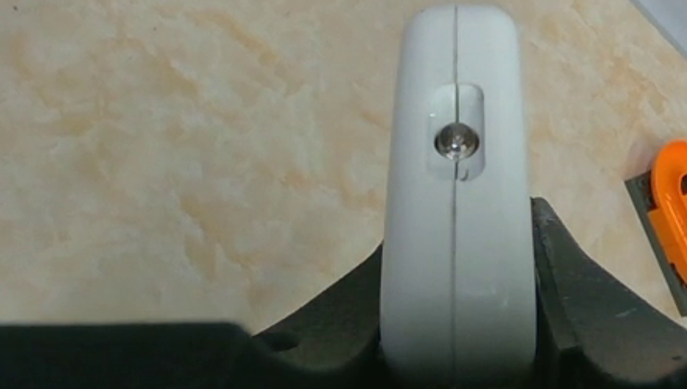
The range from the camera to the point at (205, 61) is 43.5 cm.
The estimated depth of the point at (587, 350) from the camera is 7.4 cm.
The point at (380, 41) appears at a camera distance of 49.3 cm.
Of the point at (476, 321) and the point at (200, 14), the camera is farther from the point at (200, 14).
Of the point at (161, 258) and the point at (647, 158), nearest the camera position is the point at (161, 258).
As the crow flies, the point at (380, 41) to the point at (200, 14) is 12.6 cm.
